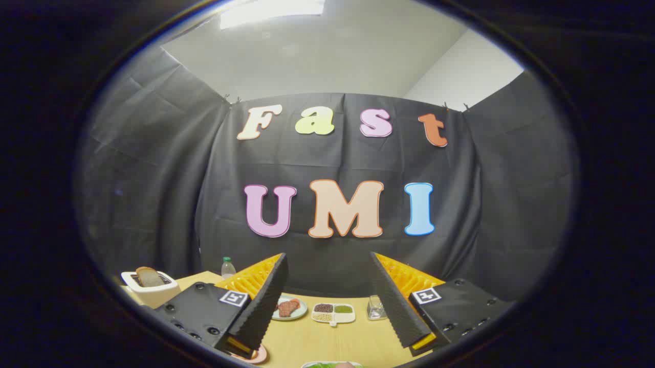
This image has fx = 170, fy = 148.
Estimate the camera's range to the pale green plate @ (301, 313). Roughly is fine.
Looks like 44 cm.
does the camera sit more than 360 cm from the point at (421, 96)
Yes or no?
No.
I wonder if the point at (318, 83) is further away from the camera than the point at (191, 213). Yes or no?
Yes.
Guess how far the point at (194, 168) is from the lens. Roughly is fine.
70 cm or so.
